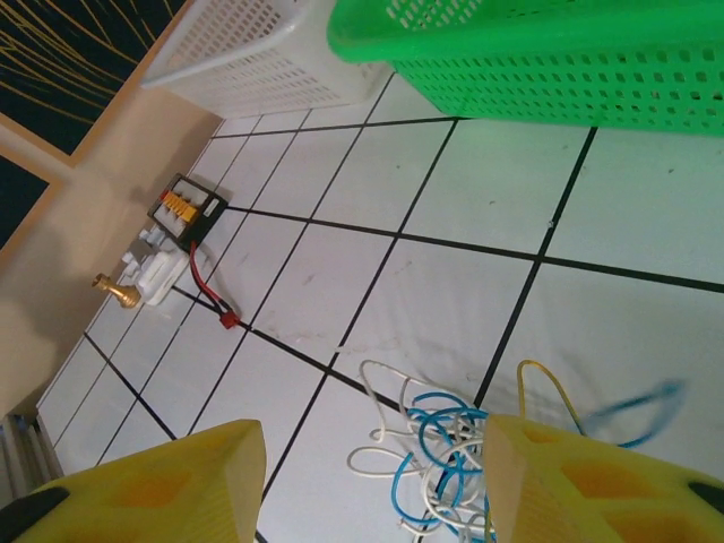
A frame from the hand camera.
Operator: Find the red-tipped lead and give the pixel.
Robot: (209, 296)
